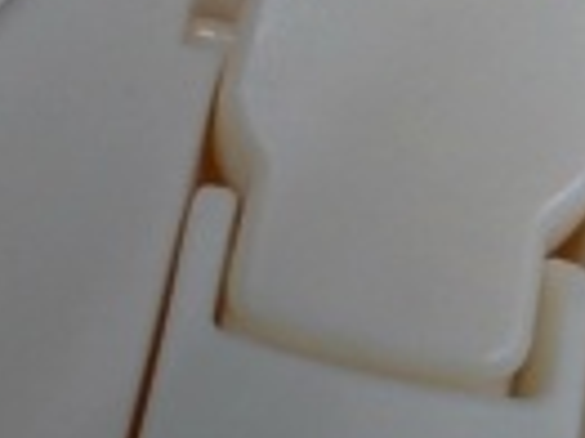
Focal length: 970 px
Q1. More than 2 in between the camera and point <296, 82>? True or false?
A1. True

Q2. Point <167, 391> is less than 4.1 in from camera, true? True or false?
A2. True

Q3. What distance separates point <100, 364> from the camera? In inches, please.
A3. 2.5 in

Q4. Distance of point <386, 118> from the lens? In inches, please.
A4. 2.8 in

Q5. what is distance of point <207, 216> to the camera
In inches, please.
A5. 2.7 in

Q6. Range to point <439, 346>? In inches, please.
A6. 2.5 in

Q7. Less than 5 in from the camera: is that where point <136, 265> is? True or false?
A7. True

